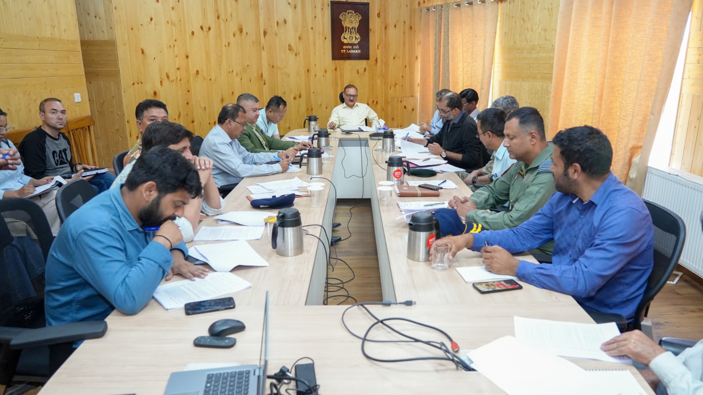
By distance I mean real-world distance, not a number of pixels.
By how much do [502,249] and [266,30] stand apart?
20.8ft

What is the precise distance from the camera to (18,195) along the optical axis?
3359 mm

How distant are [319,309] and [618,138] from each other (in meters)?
3.16

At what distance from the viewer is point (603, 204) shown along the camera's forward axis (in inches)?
71.6

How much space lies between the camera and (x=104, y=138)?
695 cm

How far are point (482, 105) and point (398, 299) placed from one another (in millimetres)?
5124

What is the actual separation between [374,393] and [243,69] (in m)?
6.84

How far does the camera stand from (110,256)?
59.6 inches

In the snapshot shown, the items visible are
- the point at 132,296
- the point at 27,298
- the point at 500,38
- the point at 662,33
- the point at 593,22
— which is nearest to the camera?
the point at 132,296

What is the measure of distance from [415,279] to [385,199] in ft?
3.64

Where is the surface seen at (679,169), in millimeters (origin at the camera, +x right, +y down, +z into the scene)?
(2369, -202, 3500)

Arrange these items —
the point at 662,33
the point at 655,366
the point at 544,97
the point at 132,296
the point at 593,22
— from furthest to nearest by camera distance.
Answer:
1. the point at 544,97
2. the point at 593,22
3. the point at 662,33
4. the point at 132,296
5. the point at 655,366

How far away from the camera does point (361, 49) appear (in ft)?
24.9

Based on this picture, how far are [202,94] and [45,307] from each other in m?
6.01

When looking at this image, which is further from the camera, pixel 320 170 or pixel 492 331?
pixel 320 170

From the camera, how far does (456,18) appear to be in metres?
6.84

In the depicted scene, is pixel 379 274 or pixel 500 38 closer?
pixel 379 274

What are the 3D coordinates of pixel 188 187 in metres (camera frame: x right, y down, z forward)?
(-0.53, -0.03, 1.59)

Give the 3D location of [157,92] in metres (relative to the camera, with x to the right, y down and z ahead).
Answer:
(-2.80, -1.52, 7.01)

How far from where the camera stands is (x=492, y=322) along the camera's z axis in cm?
148

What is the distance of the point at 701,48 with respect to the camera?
321 cm

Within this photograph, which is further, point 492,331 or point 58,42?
point 58,42

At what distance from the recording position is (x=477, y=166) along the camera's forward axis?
4.48m
